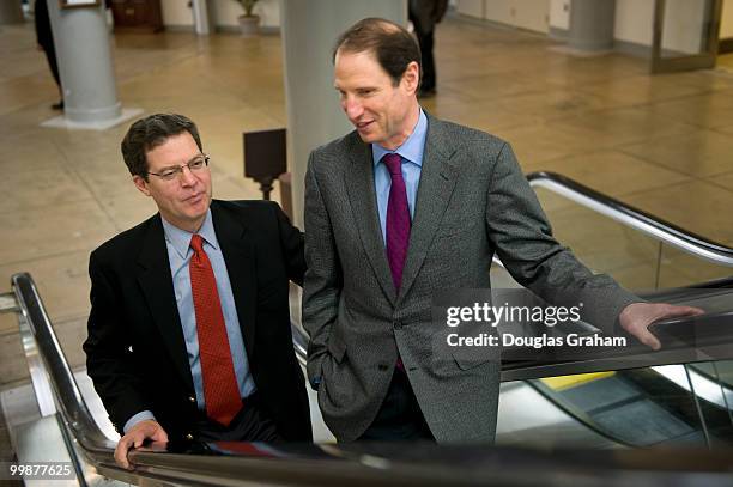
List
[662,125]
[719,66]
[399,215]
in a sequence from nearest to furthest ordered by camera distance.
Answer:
[399,215] → [662,125] → [719,66]

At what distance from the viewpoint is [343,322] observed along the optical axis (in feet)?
7.27

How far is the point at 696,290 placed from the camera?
2.88m

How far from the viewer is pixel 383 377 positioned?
7.02 ft

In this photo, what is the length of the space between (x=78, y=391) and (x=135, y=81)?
11096 mm

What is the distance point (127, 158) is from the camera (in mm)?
2318

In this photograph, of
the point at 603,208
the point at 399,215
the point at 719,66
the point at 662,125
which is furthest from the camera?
the point at 719,66

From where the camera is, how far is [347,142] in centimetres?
216

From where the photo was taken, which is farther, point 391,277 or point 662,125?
point 662,125

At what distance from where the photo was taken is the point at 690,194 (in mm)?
7742

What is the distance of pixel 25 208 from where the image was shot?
8062 millimetres

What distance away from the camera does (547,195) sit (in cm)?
757

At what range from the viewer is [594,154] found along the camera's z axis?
29.5 ft

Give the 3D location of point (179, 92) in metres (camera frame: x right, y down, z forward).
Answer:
(-2.81, -2.27, 12.62)

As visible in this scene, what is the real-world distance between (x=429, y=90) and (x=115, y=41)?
8.56 m

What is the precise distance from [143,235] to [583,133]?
26.7ft

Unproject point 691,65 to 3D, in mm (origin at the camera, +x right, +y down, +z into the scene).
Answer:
(4989, -2738, 12891)

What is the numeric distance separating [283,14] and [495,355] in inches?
122

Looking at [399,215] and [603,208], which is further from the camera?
[603,208]

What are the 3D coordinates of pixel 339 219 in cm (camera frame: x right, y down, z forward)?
(-7, -6, 212)

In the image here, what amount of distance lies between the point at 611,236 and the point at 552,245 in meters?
4.83

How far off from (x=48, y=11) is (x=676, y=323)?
10564 mm

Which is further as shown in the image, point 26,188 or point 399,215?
point 26,188
